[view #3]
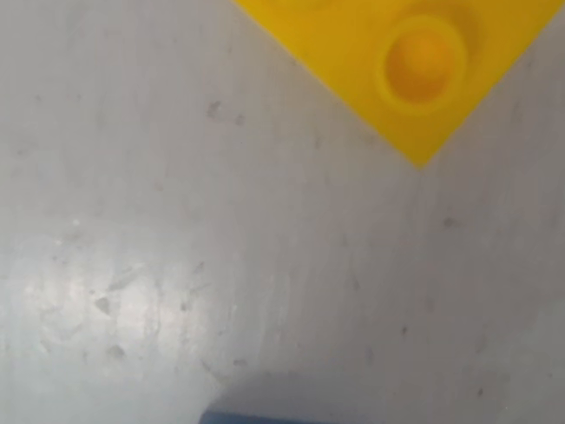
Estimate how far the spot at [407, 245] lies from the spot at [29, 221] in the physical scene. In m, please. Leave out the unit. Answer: 0.057
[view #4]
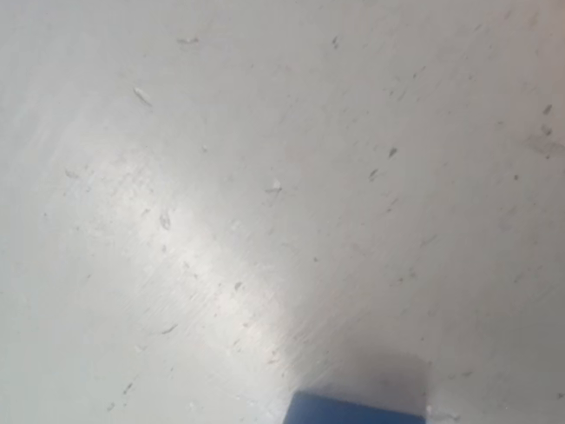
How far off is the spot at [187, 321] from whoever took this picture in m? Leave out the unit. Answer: 0.137
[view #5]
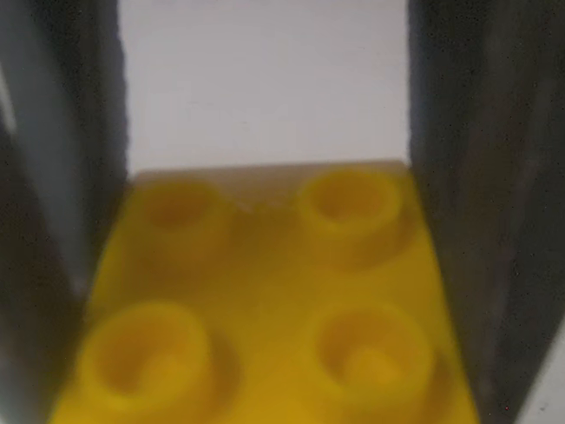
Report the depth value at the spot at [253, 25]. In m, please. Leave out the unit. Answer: 0.478
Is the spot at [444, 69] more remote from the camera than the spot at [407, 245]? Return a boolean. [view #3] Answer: false
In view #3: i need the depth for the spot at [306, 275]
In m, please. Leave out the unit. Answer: 0.087
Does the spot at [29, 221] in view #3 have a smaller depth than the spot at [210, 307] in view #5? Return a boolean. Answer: false
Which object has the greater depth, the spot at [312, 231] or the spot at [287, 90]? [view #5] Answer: spot at [287, 90]
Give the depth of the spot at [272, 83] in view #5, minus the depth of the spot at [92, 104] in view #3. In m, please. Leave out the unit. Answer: 0.289
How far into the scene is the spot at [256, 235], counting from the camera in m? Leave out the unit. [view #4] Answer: 0.130
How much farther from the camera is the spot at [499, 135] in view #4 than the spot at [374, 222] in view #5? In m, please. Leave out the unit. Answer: 0.050
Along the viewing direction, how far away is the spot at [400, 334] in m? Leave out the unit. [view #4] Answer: 0.129
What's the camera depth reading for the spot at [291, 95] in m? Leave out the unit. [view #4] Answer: 0.124
